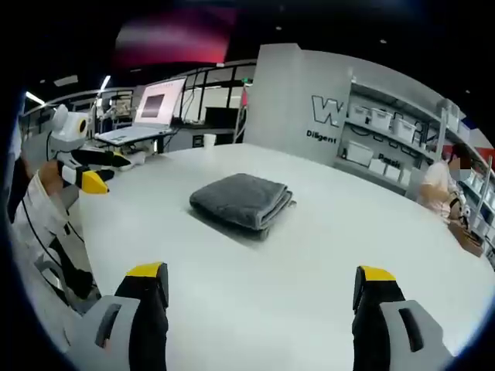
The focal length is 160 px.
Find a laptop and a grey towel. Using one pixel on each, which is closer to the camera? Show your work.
Laptop: pixel (160, 96), depth ≈ 57.1 cm
Grey towel: pixel (244, 200), depth ≈ 33.2 cm
Depths: 33.2 < 57.1
Closer to the camera: grey towel
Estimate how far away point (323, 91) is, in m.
2.141
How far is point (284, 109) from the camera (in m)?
2.562
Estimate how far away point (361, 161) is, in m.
1.906
